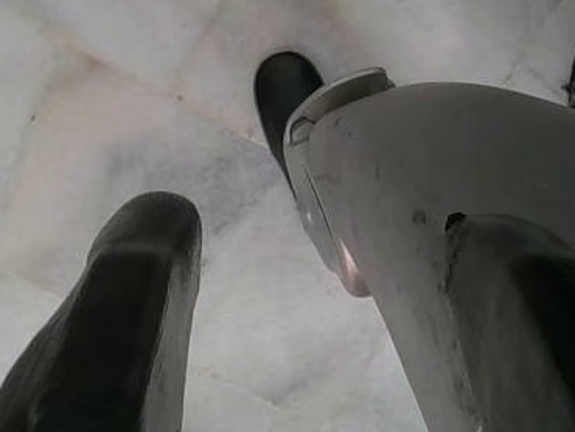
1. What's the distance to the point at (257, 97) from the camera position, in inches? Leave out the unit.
24.0
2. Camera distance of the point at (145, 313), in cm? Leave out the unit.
6.7
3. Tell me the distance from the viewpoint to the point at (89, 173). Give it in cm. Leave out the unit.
63.6
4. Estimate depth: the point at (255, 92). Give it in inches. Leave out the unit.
24.0
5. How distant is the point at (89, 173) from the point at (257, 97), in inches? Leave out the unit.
7.5
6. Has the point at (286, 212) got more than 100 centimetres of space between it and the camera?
no
